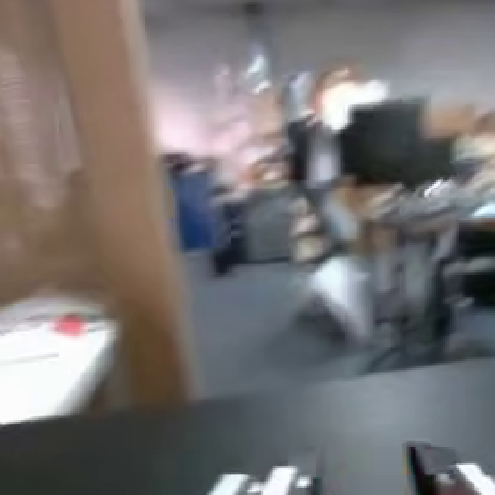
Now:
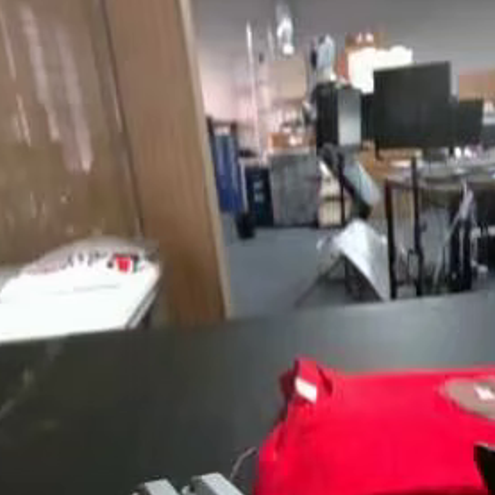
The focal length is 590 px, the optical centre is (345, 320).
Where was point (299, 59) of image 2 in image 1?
[273, 96]
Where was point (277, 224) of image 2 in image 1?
[254, 259]
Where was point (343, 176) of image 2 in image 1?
[320, 212]
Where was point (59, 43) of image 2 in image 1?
[6, 85]
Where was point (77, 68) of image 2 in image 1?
[26, 111]
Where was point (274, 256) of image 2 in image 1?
[249, 293]
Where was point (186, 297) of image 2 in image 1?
[145, 357]
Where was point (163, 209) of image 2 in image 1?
[120, 261]
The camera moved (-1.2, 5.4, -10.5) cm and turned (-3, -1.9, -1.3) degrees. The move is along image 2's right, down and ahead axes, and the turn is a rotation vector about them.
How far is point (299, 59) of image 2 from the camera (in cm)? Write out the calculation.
Same point in image 1: (273, 96)
Lens distortion: small
Corrected for the turn = (273, 96) rotated by (3, 1.9, 1.3) degrees = (297, 59)
Disparity in x = 297 - 299 = -2 px, too small to triangulate
Depth ≈ 681.6 cm
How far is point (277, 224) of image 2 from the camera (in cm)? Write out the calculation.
Same point in image 1: (254, 259)
Lens distortion: small
Corrected for the turn = (254, 259) rotated by (3, 1.9, 1.3) degrees = (275, 226)
Disparity in x = 275 - 277 = -2 px, too small to triangulate
Depth ≈ 654.8 cm
